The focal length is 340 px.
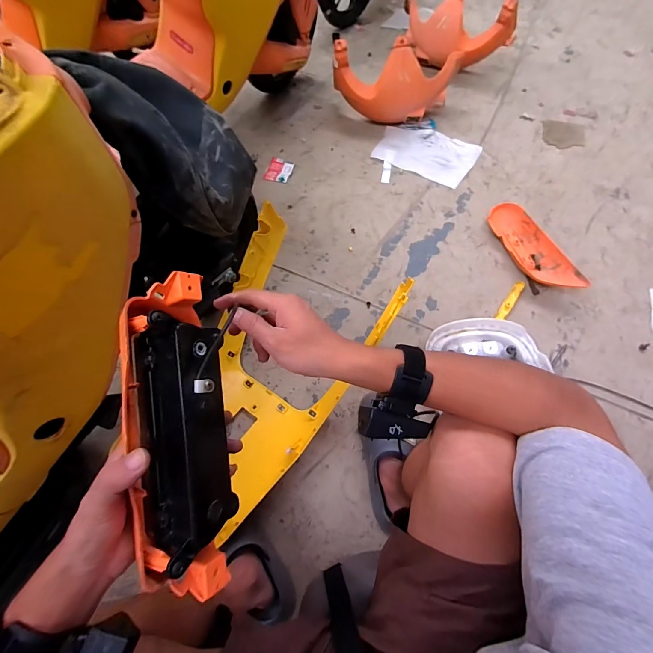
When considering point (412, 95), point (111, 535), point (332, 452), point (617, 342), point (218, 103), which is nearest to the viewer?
point (111, 535)

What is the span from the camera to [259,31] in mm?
974

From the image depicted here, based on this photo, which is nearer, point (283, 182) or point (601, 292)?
point (601, 292)

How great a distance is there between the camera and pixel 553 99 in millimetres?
1257

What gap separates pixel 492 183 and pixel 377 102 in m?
0.471

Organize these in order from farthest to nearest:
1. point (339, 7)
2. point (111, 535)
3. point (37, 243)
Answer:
point (339, 7) → point (37, 243) → point (111, 535)

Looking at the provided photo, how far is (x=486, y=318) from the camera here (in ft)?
2.750

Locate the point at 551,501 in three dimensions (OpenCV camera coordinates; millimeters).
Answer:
(162, 126, 243)

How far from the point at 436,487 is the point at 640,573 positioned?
14.7cm

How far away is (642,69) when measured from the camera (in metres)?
1.311

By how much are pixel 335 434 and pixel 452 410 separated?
0.464m

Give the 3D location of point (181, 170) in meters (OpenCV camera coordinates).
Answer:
(-0.188, -0.201, 0.435)

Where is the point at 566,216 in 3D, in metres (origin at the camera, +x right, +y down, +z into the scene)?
(0.717, -0.329, 1.005)

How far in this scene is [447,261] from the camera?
3.114 ft

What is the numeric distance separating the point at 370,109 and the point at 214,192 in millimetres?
934

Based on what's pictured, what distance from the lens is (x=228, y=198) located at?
50.9cm

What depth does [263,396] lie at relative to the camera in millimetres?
783

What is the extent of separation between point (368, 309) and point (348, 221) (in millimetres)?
308

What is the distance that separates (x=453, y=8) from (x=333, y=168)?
78.1 cm

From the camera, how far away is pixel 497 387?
0.304m

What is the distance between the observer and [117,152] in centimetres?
42.2

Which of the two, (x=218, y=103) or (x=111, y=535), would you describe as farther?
(x=218, y=103)

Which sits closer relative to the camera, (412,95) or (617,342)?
(617,342)
